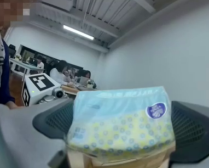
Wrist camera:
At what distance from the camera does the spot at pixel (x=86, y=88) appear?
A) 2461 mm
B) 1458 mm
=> B
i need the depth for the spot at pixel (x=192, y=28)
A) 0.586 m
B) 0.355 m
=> A
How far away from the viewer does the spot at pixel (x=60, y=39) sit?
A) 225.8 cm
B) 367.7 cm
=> B
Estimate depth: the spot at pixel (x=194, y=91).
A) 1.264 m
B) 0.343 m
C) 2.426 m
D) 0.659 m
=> D
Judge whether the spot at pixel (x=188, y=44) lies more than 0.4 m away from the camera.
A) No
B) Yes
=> B
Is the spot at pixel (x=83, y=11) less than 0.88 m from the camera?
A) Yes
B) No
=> B
